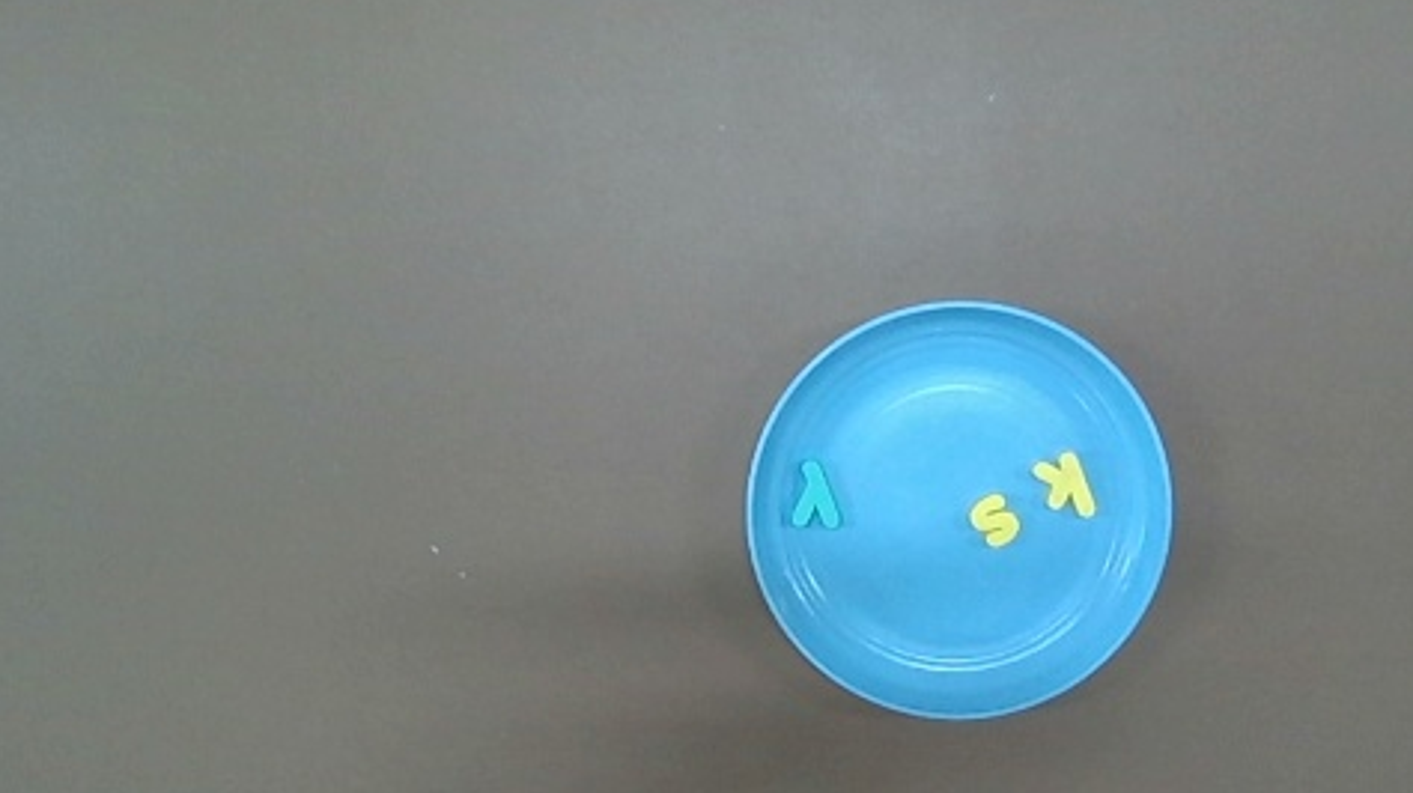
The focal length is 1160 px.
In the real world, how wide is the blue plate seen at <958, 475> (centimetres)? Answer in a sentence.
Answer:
The width of the blue plate seen at <958, 475> is 19.5 cm.
